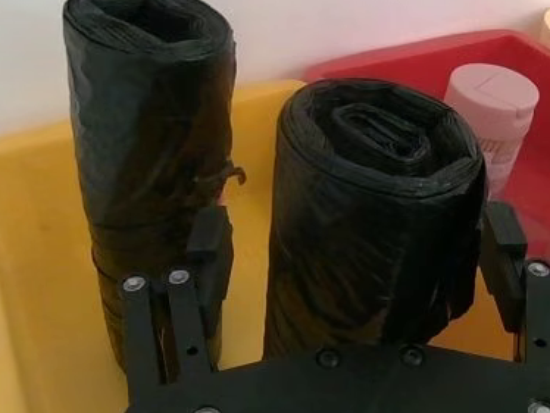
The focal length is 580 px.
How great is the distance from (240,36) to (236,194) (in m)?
0.10

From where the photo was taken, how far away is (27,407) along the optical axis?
0.600 ft

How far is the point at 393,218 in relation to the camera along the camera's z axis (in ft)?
0.43

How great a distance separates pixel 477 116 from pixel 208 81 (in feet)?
0.64

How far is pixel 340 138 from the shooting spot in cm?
14.3

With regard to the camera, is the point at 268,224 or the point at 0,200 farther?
the point at 268,224

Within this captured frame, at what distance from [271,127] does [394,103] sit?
195 millimetres

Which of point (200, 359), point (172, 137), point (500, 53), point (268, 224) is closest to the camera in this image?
point (200, 359)

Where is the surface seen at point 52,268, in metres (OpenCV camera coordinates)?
(-0.109, 0.030, 0.301)

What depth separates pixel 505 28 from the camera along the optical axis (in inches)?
16.73

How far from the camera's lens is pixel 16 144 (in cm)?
27.4

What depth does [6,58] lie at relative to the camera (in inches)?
10.19

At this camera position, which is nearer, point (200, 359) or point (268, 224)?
point (200, 359)

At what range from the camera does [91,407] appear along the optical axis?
26.0 cm

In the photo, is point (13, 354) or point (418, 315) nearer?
point (418, 315)

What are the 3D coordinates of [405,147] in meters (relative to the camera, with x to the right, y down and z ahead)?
(0.033, -0.015, 0.142)

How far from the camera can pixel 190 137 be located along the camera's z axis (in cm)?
17.6

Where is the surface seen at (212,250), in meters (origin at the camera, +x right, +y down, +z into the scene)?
(-0.017, 0.012, 0.161)

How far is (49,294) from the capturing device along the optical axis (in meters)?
0.29

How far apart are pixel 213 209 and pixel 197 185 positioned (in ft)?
0.06

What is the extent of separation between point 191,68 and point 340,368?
91 millimetres

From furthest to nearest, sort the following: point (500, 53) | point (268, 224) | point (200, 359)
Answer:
point (500, 53)
point (268, 224)
point (200, 359)
